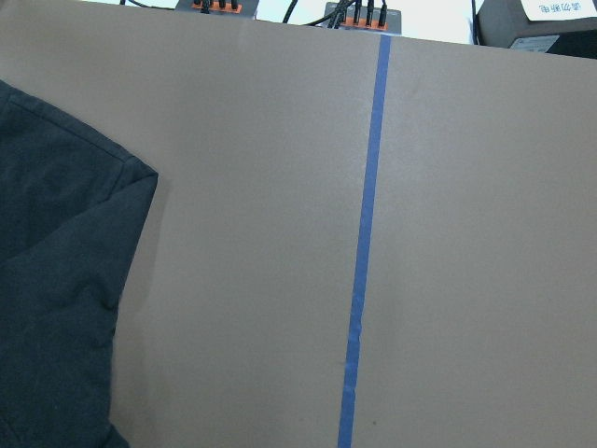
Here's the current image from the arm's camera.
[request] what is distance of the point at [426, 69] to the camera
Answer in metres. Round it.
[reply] The camera is 0.41 metres from the point at [426, 69].
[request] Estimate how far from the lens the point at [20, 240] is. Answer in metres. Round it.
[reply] The camera is 0.36 metres from the point at [20, 240].
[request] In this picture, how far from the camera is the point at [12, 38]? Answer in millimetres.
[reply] Depth: 407 millimetres.
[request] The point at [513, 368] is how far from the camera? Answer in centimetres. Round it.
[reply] About 34 centimetres from the camera.
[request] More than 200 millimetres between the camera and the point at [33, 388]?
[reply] yes
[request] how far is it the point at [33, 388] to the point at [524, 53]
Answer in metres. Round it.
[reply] About 0.51 metres apart.
